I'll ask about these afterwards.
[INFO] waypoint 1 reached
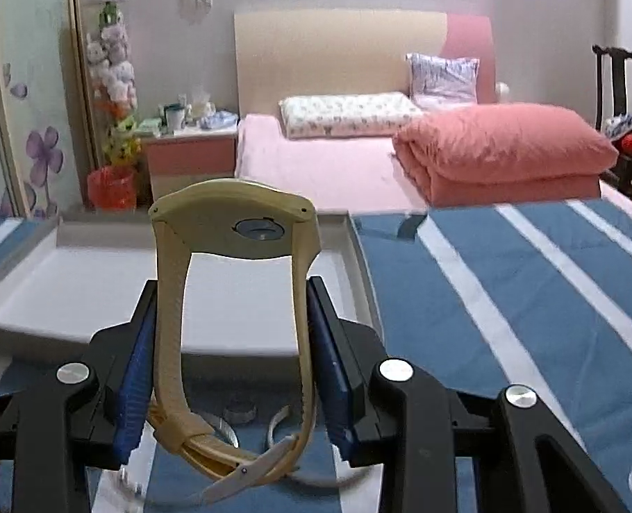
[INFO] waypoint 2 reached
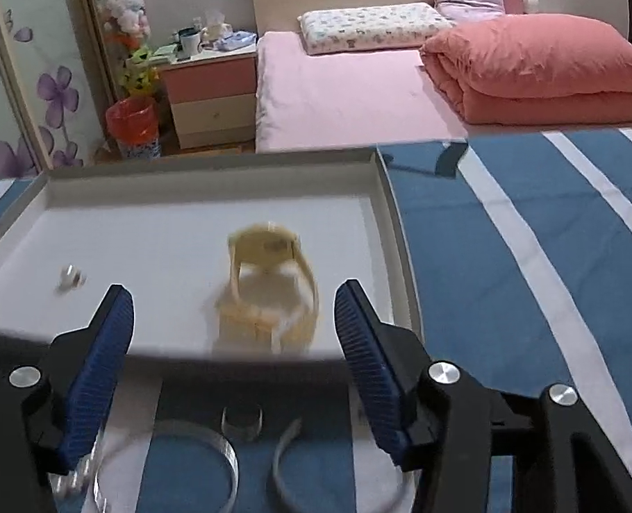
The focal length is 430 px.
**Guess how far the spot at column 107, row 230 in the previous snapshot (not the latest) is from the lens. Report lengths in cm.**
Approximately 42.3 cm.

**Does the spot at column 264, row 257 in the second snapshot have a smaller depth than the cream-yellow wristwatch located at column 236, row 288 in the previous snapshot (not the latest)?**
Yes.

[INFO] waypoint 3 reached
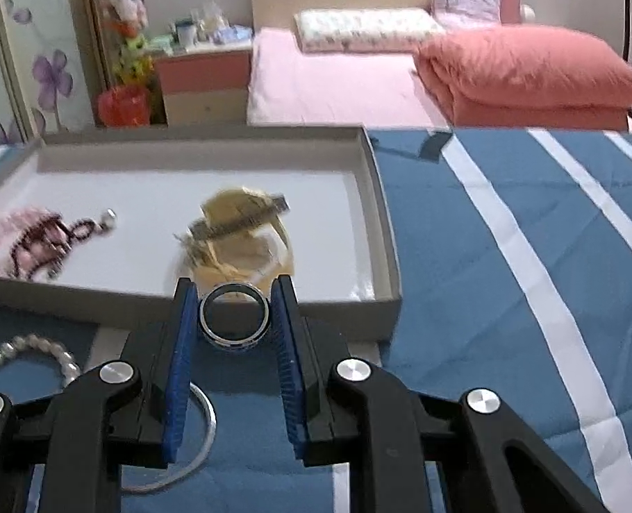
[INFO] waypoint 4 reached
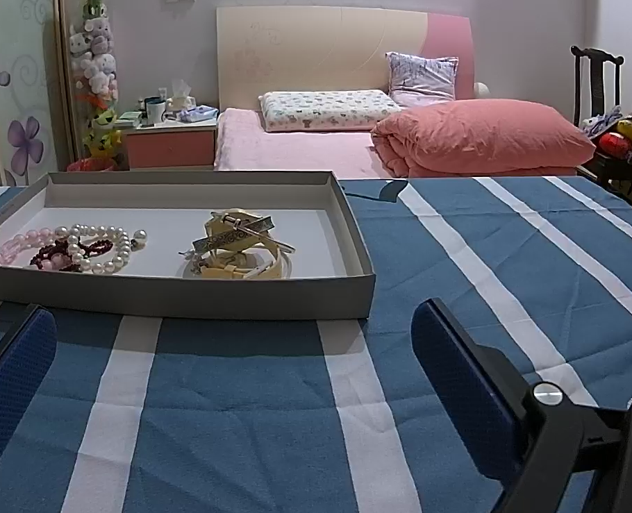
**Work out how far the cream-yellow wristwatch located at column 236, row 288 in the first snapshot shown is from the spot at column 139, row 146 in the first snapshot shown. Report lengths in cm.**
Approximately 186.8 cm.

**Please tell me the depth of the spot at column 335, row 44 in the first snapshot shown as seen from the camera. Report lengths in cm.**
Approximately 201.8 cm.

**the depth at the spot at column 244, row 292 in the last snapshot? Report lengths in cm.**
Approximately 26.6 cm.

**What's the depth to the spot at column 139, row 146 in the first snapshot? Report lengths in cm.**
Approximately 196.0 cm.

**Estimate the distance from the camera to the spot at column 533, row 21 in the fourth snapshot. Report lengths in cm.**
Approximately 224.0 cm.

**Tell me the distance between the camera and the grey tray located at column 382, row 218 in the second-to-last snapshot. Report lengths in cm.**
Approximately 27.7 cm.

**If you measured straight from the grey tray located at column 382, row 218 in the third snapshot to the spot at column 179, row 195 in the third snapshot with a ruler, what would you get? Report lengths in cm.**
Approximately 16.6 cm.

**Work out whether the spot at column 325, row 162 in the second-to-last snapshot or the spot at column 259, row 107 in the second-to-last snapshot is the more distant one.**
The spot at column 259, row 107 in the second-to-last snapshot.

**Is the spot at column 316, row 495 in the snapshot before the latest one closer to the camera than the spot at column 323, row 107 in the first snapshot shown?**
Yes.

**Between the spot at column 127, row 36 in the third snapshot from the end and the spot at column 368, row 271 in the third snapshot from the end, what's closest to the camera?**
The spot at column 368, row 271 in the third snapshot from the end.

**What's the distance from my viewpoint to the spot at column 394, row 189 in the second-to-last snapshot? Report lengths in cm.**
Approximately 34.7 cm.

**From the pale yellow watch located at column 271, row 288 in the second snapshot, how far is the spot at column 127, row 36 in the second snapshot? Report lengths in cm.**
Approximately 198.2 cm.

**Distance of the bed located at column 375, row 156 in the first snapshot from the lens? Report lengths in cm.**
Approximately 161.7 cm.

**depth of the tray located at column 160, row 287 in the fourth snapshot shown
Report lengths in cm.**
Approximately 25.9 cm.

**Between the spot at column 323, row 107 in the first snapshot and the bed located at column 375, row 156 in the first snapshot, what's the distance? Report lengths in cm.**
Approximately 48.0 cm.

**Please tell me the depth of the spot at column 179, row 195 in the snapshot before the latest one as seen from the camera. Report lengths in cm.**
Approximately 33.4 cm.

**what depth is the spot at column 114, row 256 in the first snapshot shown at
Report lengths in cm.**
Approximately 40.9 cm.

